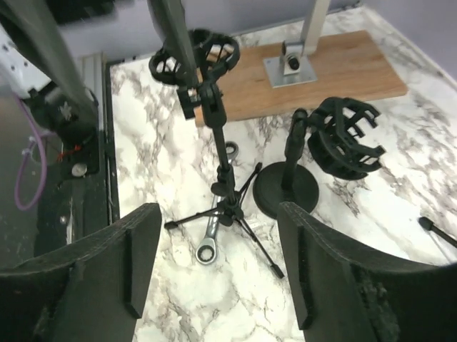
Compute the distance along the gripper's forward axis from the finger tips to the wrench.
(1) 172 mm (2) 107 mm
2
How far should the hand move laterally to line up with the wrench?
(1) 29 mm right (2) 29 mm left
2
